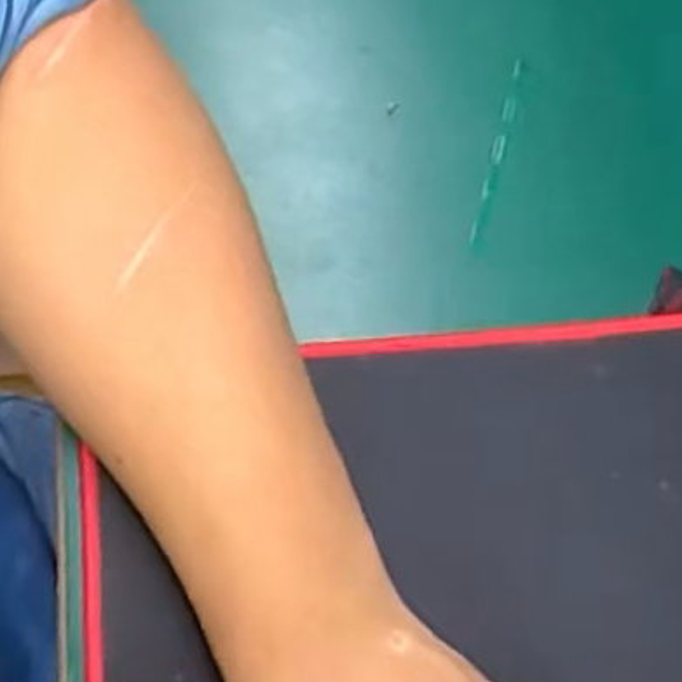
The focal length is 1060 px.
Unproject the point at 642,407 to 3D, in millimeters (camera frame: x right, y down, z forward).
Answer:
(105, 23, 373)

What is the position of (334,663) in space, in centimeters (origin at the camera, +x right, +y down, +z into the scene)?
(-0.2, 8.8, 29.5)

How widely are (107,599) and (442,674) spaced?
11.4 cm

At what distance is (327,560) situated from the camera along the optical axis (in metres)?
0.312

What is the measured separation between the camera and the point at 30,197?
304 millimetres

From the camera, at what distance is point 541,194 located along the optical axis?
1.320ft

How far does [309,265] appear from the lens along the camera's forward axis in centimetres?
38.7

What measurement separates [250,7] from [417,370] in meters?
0.166

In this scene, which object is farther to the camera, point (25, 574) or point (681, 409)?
point (25, 574)

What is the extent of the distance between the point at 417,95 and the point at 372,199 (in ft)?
0.156

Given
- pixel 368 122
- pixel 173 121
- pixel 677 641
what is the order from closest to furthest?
pixel 173 121, pixel 677 641, pixel 368 122

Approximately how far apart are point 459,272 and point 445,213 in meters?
0.025

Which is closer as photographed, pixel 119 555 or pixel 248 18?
pixel 119 555

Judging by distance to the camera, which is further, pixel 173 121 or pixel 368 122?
pixel 368 122

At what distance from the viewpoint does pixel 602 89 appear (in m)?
0.414

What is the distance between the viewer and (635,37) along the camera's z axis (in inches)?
16.46

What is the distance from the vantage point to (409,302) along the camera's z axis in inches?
15.15

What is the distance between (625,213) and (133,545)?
0.706ft

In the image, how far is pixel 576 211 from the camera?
15.71 inches

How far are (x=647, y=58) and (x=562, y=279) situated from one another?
0.101 metres

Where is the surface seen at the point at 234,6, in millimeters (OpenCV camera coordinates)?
(-43, -137, 425)

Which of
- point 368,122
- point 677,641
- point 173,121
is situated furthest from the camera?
point 368,122

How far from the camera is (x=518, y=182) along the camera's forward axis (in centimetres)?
40.4
